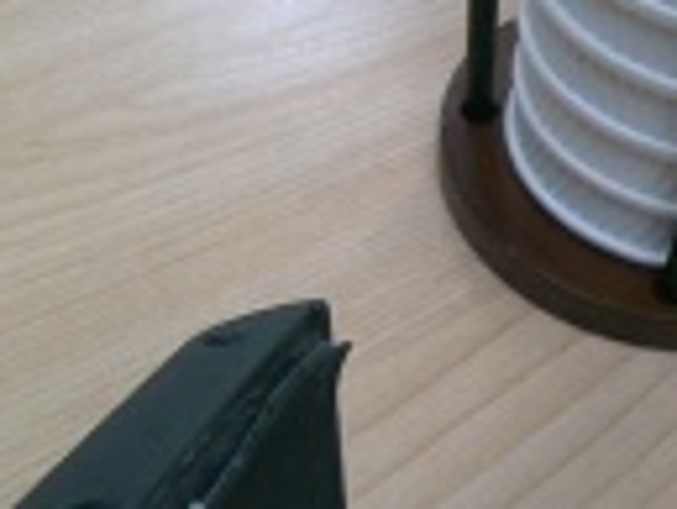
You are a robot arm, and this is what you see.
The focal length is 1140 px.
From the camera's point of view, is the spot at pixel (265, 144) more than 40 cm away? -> no
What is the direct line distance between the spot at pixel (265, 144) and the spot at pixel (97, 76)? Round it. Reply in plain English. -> My estimate is 4 cm.
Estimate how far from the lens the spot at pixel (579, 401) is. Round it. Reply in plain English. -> Roughly 22 cm from the viewpoint.
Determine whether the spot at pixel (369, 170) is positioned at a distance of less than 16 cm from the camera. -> no
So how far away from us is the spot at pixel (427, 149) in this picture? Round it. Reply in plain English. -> It's 26 cm away.
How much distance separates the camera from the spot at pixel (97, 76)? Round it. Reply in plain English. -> Its depth is about 28 cm.
